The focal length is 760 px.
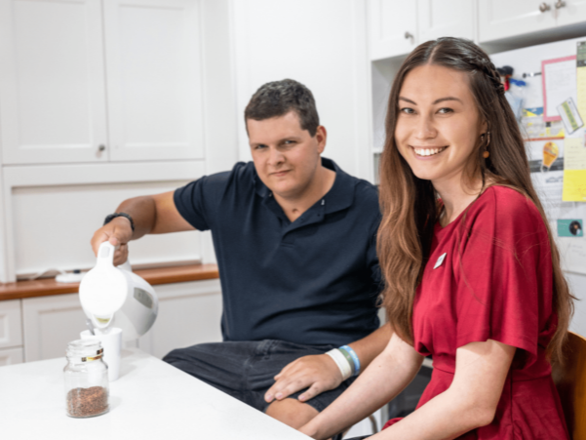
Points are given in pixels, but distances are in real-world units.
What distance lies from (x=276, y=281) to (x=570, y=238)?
60 cm

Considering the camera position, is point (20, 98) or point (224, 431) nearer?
point (224, 431)

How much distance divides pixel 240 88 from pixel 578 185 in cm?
72

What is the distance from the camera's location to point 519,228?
1161 mm

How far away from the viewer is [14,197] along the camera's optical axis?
1681mm

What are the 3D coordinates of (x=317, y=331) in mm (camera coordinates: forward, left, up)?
(1587, -51, -232)

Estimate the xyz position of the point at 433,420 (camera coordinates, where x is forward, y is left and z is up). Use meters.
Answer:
(1.20, -0.22, -0.32)

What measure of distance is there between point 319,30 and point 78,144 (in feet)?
1.87

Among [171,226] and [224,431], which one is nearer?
[224,431]

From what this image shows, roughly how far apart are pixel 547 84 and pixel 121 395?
104 centimetres

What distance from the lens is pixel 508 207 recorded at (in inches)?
45.8

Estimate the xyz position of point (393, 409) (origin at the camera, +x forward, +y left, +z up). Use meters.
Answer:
(1.50, -0.20, -0.37)

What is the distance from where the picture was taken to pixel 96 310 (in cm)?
147

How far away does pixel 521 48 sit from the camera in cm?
175

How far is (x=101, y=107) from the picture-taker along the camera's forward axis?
1.64m

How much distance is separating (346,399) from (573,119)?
2.34ft

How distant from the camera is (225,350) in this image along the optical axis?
164cm

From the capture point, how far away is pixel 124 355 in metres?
1.62

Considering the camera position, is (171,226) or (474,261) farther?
(171,226)

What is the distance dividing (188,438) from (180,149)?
0.70m

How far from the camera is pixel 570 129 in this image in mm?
1527
